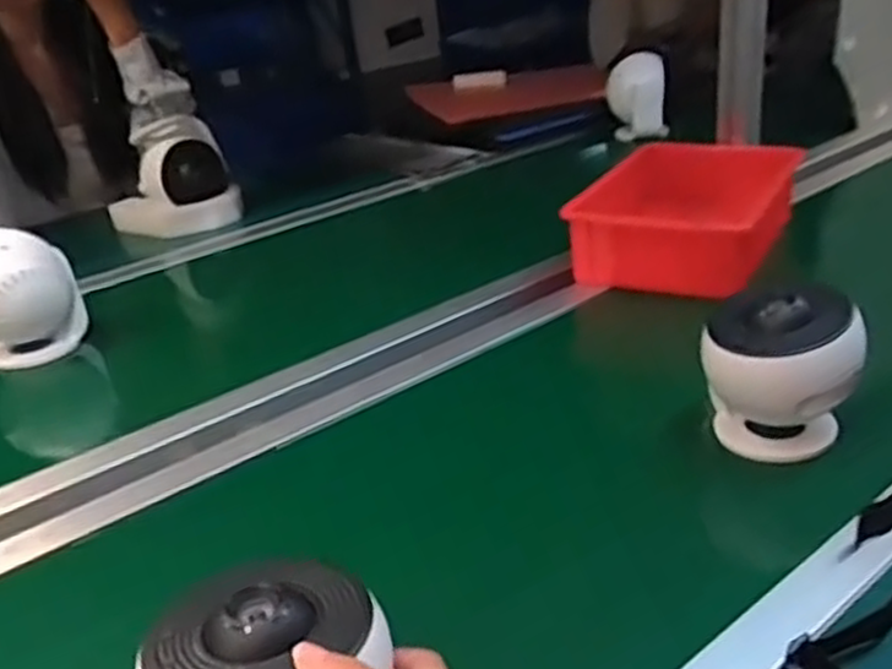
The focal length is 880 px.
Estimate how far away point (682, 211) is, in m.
1.019
